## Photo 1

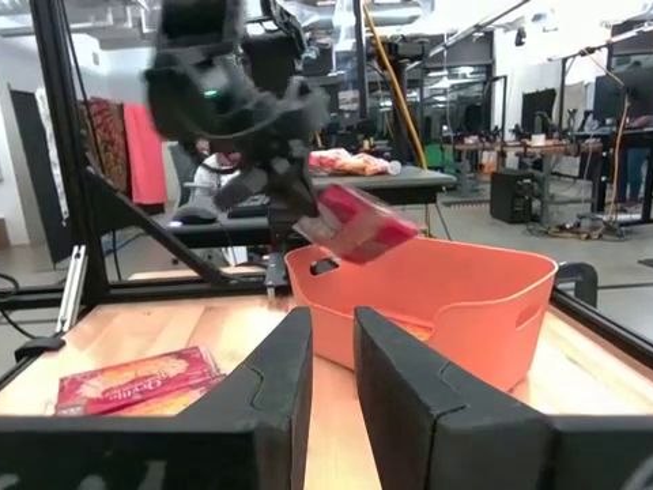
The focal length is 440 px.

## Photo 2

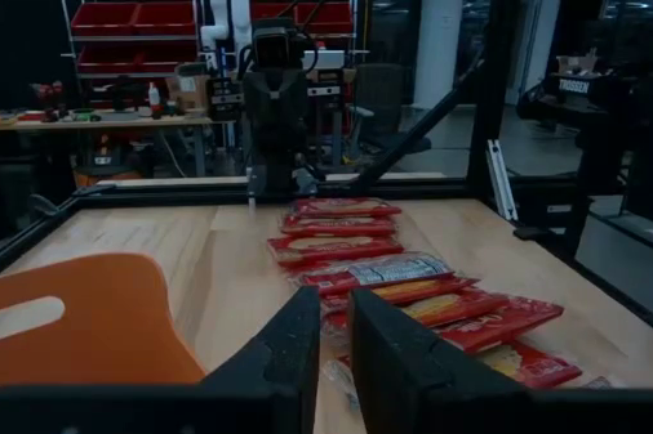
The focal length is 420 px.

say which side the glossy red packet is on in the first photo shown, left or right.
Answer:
left
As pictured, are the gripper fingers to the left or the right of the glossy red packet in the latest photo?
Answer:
left
